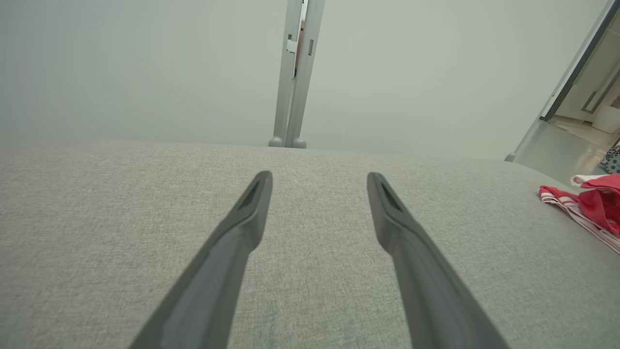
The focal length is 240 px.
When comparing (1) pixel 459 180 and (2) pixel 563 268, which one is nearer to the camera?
(2) pixel 563 268

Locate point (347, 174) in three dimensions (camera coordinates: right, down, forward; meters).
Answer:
(0.050, 0.012, 0.314)

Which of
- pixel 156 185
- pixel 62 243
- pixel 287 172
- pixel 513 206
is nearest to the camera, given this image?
pixel 62 243

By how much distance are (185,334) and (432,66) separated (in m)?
0.797

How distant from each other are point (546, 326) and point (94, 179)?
0.414 metres

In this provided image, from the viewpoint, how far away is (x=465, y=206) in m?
0.293

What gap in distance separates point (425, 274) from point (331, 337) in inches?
4.42

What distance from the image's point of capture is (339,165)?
33.7cm

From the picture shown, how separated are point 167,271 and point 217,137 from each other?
522 millimetres

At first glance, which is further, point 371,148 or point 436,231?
point 371,148

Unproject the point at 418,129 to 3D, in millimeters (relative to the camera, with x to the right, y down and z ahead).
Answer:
(363, -123, 783)

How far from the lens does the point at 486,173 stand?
1.380ft

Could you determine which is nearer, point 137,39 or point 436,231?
point 436,231

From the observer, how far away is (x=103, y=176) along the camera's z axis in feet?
0.746

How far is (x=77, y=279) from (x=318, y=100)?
592 mm

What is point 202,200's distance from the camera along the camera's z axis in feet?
0.727

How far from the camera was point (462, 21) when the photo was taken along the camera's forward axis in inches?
24.39

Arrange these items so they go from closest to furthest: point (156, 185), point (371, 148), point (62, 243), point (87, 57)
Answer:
point (62, 243) → point (156, 185) → point (87, 57) → point (371, 148)

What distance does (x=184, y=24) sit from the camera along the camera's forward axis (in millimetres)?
487

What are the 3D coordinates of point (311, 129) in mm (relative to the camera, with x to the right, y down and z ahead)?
(6, -106, 690)

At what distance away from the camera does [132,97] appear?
21.03 inches

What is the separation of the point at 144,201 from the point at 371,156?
12.47 inches

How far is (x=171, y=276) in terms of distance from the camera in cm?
15.6
